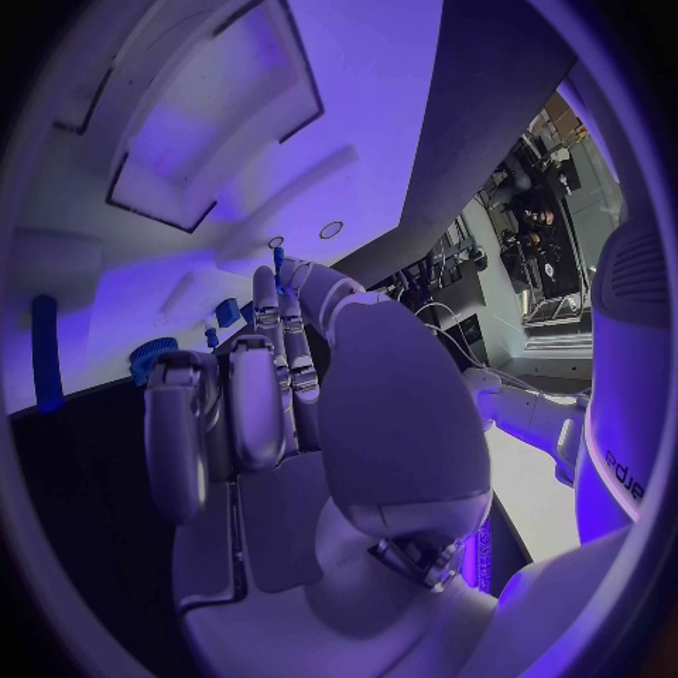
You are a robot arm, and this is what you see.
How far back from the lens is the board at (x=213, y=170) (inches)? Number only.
1.9
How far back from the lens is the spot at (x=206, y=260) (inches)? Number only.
4.3
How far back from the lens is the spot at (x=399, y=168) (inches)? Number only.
4.8
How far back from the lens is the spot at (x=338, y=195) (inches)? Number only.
4.7
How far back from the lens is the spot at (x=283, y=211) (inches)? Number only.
4.2
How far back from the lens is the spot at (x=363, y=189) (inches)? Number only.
5.2
